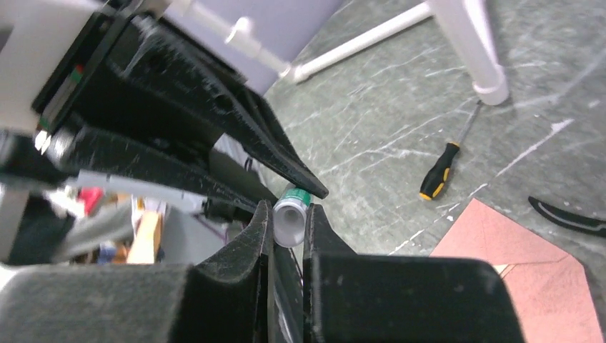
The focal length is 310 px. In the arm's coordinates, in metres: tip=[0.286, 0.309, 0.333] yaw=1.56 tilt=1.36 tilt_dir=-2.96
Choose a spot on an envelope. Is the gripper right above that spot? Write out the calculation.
Envelope: at (542, 273)
Going straight down, the gripper lands at: (479, 267)
Gap right in the image ≈ 0.060 m
Gap up in the image ≈ -0.009 m
Image right, in the arm's axes = (cos(yaw), sin(yaw)) = (cos(1.56), sin(1.56)) = (0.011, 1.000)
Image up, in the arm's axes = (-sin(yaw), cos(yaw)) = (-1.000, 0.011)
Move = gap right · image right + gap up · image up = 0.060 · (0.011, 1.000) + (-0.009) · (-1.000, 0.011) = (0.010, 0.060) m
New position = tip + move = (0.286, 0.309) + (0.010, 0.060) = (0.296, 0.369) m
Length of the move = √(0.010² + 0.060²) = 0.061 m
Lined up (within 0.02 m)? 0.061 ≥ 0.02, so no
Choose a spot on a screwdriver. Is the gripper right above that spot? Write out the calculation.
Screwdriver: at (436, 176)
Going straight down, the gripper lands at: (479, 267)
Gap right in the image ≈ -0.024 m
Gap up in the image ≈ 0.117 m
Image right, in the arm's axes = (cos(yaw), sin(yaw)) = (cos(1.56), sin(1.56)) = (0.011, 1.000)
Image up, in the arm's axes = (-sin(yaw), cos(yaw)) = (-1.000, 0.011)
Move = gap right · image right + gap up · image up = -0.024 · (0.011, 1.000) + 0.117 · (-1.000, 0.011) = (-0.117, -0.023) m
New position = tip + move = (0.286, 0.309) + (-0.117, -0.023) = (0.169, 0.286) m
Length of the move = √((-0.117)² + (-0.023)²) = 0.119 m
Lined up (within 0.02 m)? 0.119 ≥ 0.02, so no
